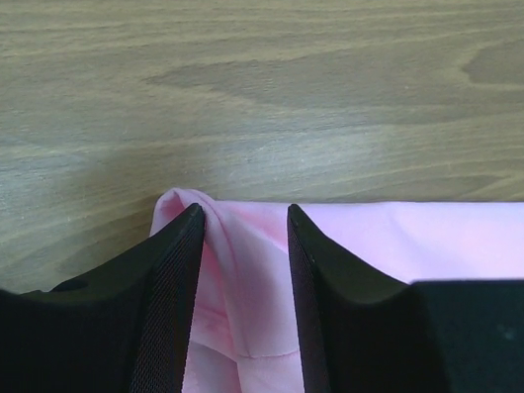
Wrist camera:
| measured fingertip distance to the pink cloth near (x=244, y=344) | 5.4 centimeters. |
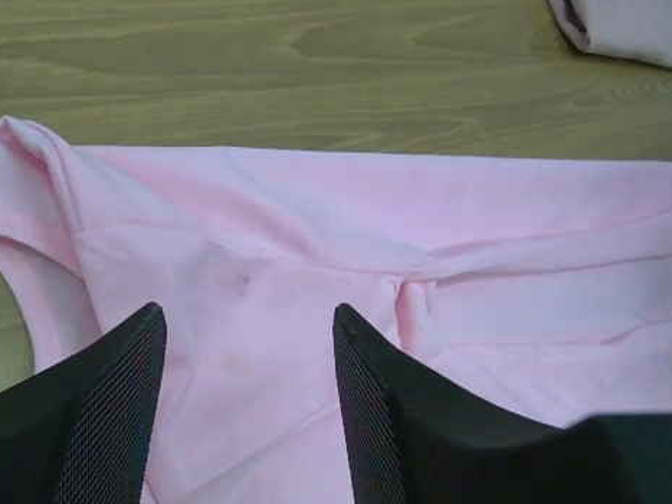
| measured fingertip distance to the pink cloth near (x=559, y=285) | 33.6 centimeters. |
